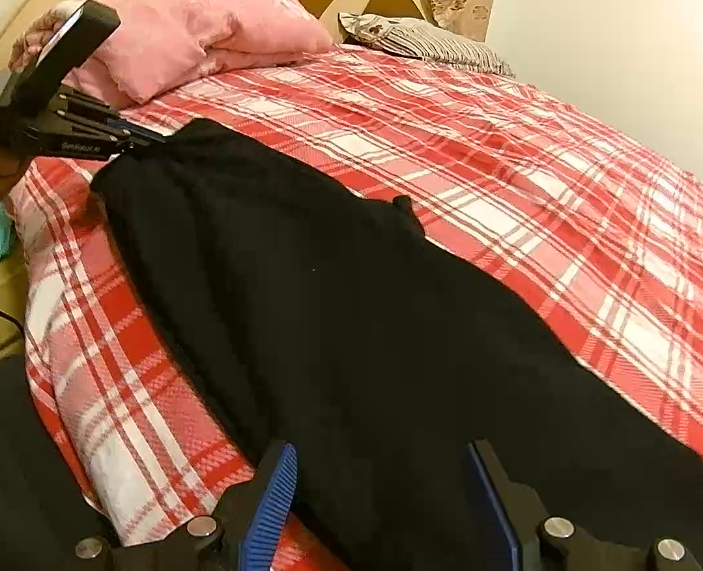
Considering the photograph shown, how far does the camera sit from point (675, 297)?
0.302 metres

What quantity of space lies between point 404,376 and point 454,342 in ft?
0.103

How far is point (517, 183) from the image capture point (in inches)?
15.43

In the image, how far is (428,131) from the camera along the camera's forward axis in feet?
1.571

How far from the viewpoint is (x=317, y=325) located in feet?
0.635

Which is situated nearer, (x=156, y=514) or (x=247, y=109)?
(x=156, y=514)

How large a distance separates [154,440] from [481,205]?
12.10 inches

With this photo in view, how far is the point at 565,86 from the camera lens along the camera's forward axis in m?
1.687

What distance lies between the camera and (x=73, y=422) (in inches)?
6.96

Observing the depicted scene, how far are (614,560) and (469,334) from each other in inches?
5.48

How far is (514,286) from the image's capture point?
254 millimetres

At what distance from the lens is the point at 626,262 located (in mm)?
325

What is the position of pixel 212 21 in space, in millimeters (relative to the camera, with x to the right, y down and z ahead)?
(-222, -427, 508)

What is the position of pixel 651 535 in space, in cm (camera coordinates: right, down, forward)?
(13.4, 10.6, 11.3)

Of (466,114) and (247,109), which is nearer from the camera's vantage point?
(247,109)

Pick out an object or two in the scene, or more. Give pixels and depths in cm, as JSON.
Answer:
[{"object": "black pants", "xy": [372, 338], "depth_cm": 18.8}, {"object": "red plaid cover", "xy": [632, 234], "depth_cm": 38.4}, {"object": "pink pillow", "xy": [189, 32], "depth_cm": 49.1}]

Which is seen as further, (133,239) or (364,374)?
(133,239)

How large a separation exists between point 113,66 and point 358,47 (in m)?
0.845
